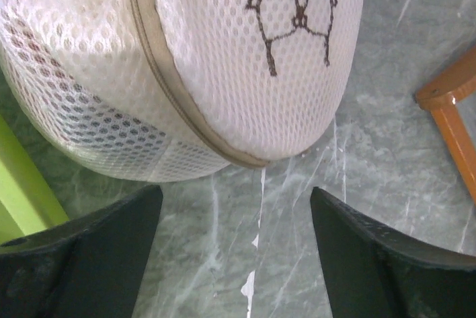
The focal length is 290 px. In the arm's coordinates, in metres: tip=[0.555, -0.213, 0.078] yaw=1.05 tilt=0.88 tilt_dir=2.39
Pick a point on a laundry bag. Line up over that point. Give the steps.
Laundry bag: pixel (173, 85)
Where the gripper would land: (215, 178)
Error right in the picture ≈ -0.032 m
Error up in the picture ≈ 0.043 m
Picture right, in the arm's axes = (cos(yaw), sin(yaw)) = (cos(1.05), sin(1.05)) = (0.498, 0.867)
Picture up, in the arm's axes = (-sin(yaw), cos(yaw)) = (-0.867, 0.498)
Move = error right × picture right + error up × picture up = -0.032 × (0.498, 0.867) + 0.043 × (-0.867, 0.498) = (-0.053, -0.006) m
New position = tip + move = (0.555, -0.213) + (-0.053, -0.006) = (0.502, -0.219) m
Distance to move = √((-0.053)² + (-0.006)²) = 0.053 m
Lined up before the move (within 0.02 m)? 0.053 ≥ 0.02, so no
